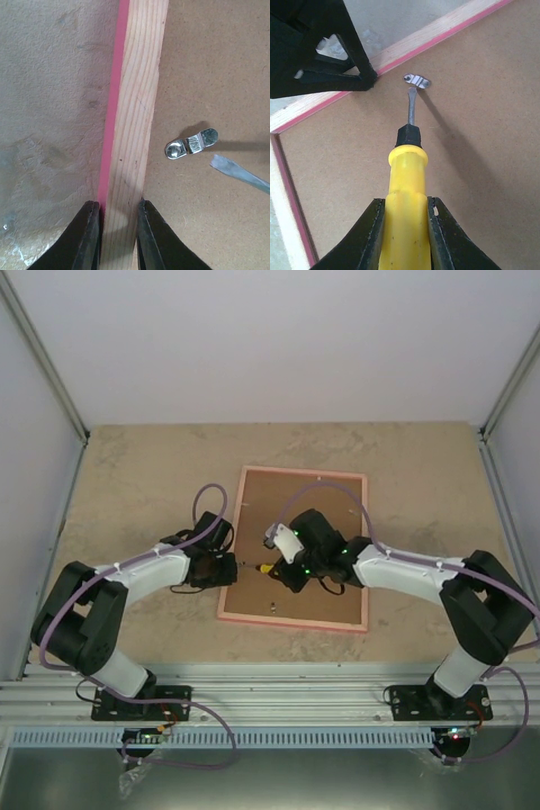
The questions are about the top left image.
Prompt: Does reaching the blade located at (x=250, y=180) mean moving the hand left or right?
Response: right

